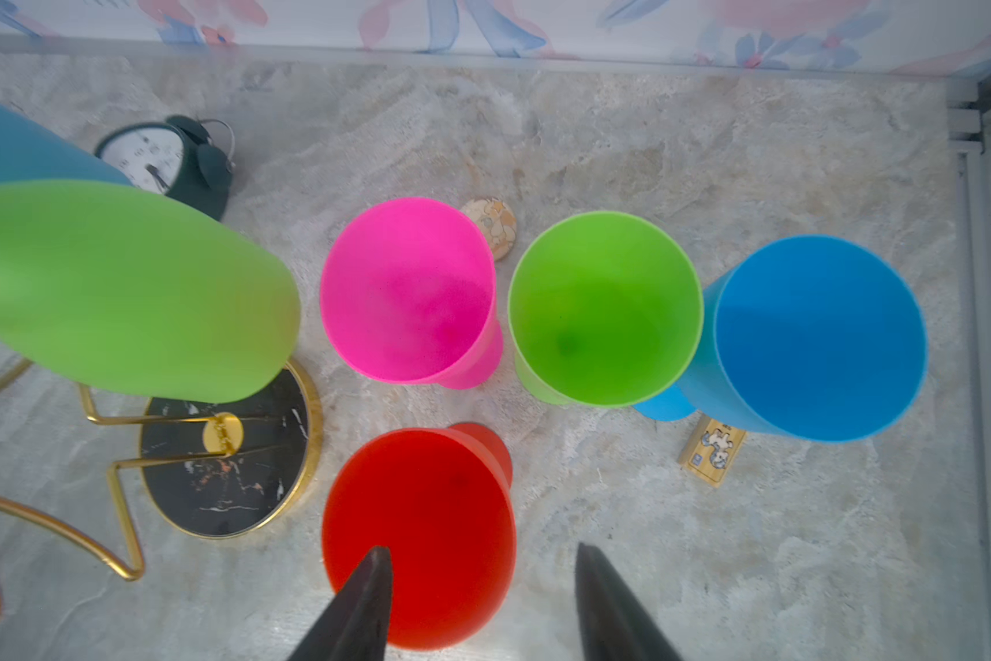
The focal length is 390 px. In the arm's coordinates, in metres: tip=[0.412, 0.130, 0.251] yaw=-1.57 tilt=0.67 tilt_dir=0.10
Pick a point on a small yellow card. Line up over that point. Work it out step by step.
Small yellow card: pixel (714, 443)
Going straight down, the gripper lands at: (500, 469)
Gap right in the picture ~ 0.166 m
Gap up in the picture ~ 0.019 m
Picture right, in the arm's axes = (cos(yaw), sin(yaw)) = (cos(-1.57), sin(-1.57)) = (0.001, -1.000)
Picture up, in the arm's axes = (-sin(yaw), cos(yaw)) = (1.000, 0.001)
Move = gap right * picture right + gap up * picture up = 0.166 * (0.001, -1.000) + 0.019 * (1.000, 0.001) = (0.019, -0.166) m
Target = tip + move = (0.412, 0.130) + (0.019, -0.166) = (0.431, -0.036) m
Distance to move = sqrt(0.019**2 + (-0.166)**2) = 0.167 m
Lined up before the move (within 0.02 m)? 0.167 >= 0.02, so no
